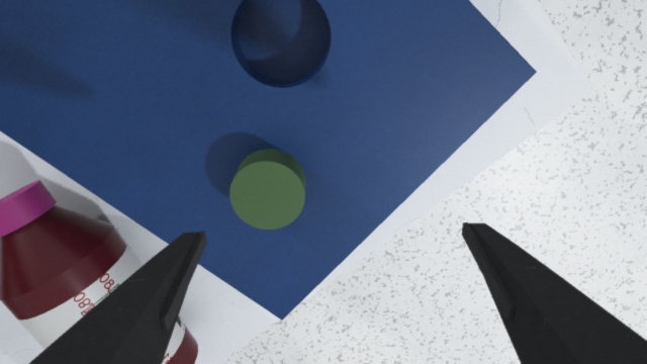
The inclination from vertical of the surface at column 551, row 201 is 90°.
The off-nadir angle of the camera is 22°.
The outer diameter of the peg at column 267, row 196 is 1.2 inches.
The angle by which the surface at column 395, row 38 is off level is 0°.
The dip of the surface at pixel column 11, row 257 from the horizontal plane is 35°.
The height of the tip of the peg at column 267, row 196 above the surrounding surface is 0.6 inches.
